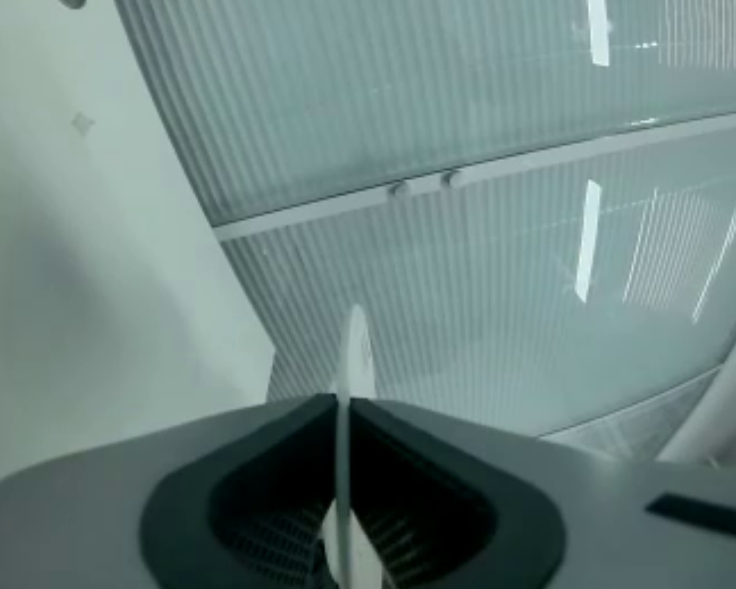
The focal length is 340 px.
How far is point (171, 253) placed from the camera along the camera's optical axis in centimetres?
41.4

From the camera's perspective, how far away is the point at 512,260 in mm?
727

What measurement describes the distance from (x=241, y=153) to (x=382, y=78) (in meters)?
0.272

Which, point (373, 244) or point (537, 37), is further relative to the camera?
point (373, 244)

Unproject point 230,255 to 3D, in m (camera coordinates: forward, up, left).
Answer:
(0.658, 0.074, 0.279)

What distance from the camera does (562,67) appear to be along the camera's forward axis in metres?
0.470

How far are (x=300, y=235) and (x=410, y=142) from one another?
0.881ft

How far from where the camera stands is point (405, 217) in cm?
63.7

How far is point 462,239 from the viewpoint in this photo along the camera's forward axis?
26.88 inches

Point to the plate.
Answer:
(357, 353)

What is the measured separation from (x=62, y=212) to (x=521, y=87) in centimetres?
66.3

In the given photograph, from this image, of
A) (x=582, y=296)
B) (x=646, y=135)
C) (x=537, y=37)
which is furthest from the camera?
(x=582, y=296)

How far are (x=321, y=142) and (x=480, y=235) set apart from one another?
0.367 m

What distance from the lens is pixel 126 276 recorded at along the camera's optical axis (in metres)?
0.324

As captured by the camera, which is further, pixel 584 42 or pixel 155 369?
pixel 584 42

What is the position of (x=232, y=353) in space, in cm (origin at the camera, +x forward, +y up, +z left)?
(55.1, -10.3, 22.4)

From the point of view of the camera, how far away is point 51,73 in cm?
20.9

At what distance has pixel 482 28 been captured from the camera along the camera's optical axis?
1.402 feet
